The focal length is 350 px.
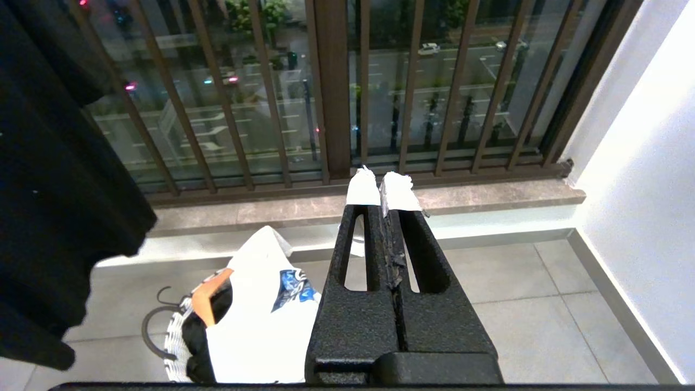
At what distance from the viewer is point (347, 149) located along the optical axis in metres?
1.118

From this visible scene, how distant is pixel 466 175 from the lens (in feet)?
3.884

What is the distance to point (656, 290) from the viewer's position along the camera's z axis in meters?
1.030

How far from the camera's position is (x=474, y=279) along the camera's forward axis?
50.51 inches

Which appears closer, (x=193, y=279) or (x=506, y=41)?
(x=506, y=41)

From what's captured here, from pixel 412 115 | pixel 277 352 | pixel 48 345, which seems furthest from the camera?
pixel 412 115

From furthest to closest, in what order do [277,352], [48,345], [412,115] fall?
1. [412,115]
2. [277,352]
3. [48,345]

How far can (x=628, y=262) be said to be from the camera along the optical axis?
1.112 m

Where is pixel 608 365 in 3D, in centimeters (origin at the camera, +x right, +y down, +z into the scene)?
(81.4, 53.7, 108.8)

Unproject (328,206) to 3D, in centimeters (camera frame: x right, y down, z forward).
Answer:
(-7.1, 3.9, 119.6)

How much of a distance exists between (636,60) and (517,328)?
0.853 m

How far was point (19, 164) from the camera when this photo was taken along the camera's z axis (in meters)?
0.504

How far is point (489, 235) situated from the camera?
133.3 centimetres

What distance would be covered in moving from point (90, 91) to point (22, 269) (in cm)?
29.6

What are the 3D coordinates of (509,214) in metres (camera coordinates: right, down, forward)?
(0.584, 0.072, 1.277)

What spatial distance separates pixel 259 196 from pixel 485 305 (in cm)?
86.5

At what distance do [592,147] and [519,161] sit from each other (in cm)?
21.6

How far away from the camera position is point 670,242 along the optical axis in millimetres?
965

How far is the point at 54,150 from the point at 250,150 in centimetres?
60.5

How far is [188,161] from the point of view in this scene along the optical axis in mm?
1116

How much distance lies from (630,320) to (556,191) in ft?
1.554

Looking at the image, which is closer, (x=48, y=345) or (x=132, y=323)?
(x=48, y=345)
